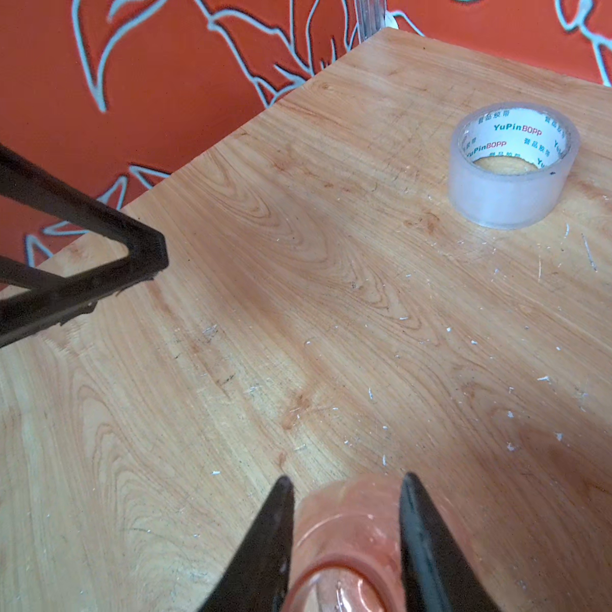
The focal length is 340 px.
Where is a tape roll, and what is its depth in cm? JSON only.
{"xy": [520, 130], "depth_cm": 29.8}
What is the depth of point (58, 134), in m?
0.37
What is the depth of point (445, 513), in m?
0.19
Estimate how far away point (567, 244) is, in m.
0.27
